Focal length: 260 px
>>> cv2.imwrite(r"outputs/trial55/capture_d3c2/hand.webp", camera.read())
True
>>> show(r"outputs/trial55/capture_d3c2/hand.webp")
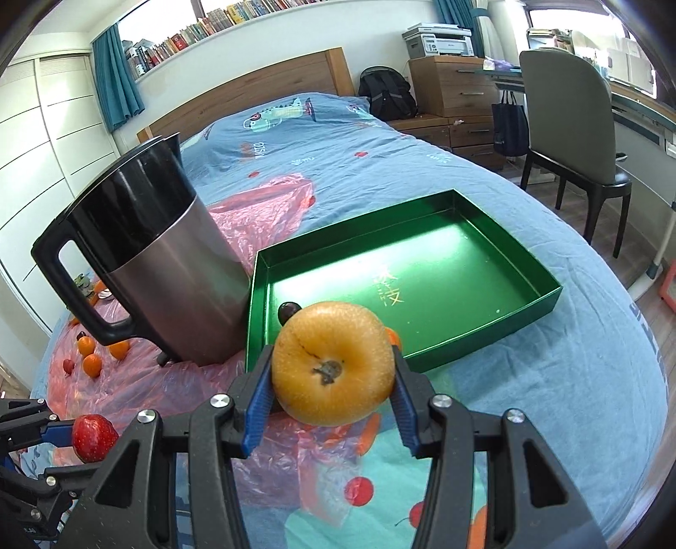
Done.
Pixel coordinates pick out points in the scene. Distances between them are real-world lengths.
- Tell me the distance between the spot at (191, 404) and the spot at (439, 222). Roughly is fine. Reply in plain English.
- Close to 377 millimetres.
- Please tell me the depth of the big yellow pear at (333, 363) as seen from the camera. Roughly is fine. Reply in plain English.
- Looks like 90 millimetres.
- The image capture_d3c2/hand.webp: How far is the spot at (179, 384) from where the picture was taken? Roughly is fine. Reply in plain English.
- Depth: 234 millimetres.
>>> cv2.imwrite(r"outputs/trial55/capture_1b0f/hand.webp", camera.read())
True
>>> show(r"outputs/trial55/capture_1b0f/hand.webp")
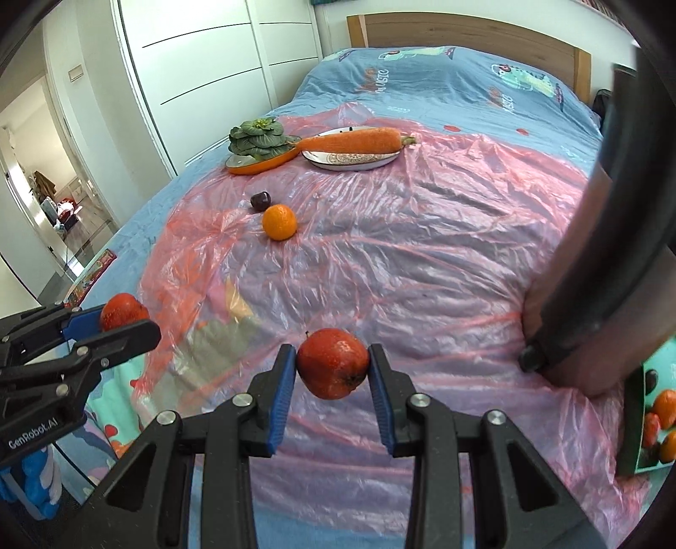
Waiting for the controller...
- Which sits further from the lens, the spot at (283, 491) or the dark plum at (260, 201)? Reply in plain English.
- That would be the dark plum at (260, 201).
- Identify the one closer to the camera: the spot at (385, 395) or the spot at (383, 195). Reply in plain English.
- The closer one is the spot at (385, 395).
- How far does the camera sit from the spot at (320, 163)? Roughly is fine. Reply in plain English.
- The spot at (320, 163) sits about 400 millimetres away.
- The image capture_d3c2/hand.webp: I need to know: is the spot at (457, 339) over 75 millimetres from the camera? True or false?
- True
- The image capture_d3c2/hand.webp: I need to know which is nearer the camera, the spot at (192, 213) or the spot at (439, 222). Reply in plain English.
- The spot at (192, 213) sits closer.
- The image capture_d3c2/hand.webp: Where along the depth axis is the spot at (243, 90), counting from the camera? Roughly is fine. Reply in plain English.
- 1292 millimetres.
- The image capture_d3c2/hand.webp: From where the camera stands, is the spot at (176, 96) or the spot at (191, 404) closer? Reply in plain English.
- The nearer one is the spot at (191, 404).
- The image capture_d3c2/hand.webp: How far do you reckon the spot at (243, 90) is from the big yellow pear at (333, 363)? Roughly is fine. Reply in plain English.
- About 1864 millimetres.
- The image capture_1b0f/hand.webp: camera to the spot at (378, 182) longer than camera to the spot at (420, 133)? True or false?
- False
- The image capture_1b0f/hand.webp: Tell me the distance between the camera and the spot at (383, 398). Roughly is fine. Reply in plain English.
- Roughly 83 millimetres.
